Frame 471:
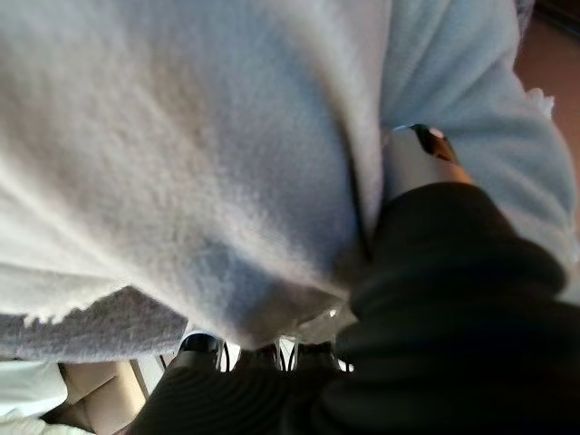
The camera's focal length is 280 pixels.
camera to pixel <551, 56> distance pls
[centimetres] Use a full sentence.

Pixel <551, 56> appears at a camera distance of 55.7 cm.

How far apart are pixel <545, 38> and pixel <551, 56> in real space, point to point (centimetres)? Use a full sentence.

The actual distance between pixel <545, 38> and pixel <551, 56> is close to 4.8 cm.

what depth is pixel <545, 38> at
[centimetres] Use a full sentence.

The depth at pixel <545, 38> is 57.1 cm.

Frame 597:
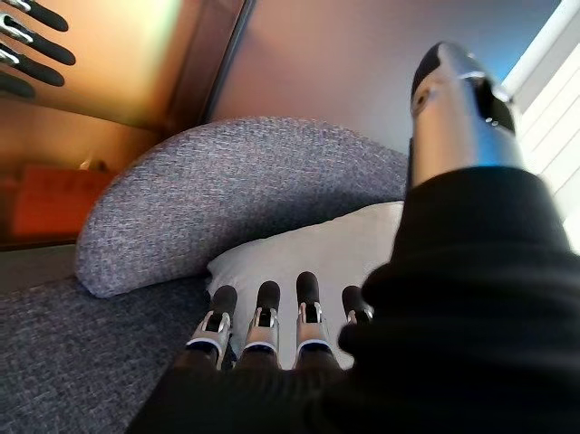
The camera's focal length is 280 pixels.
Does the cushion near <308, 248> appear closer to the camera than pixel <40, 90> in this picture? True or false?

True.

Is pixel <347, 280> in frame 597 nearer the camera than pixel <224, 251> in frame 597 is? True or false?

True.

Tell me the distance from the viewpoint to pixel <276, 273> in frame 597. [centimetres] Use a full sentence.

Pixel <276, 273> in frame 597 appears at a camera distance of 36.2 cm.

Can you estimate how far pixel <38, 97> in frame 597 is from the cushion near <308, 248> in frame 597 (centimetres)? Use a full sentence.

The distance from the cushion near <308, 248> in frame 597 to pixel <38, 97> in frame 597 is 65.3 cm.

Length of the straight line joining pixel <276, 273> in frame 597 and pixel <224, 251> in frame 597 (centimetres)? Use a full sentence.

Taking depth into account, pixel <276, 273> in frame 597 and pixel <224, 251> in frame 597 are 15.0 cm apart.

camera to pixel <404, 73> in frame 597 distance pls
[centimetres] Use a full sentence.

The distance from the camera to pixel <404, 73> in frame 597 is 59.2 cm.

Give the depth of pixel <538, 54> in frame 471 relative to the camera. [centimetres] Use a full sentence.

Pixel <538, 54> in frame 471 has a depth from the camera of 56.8 cm.

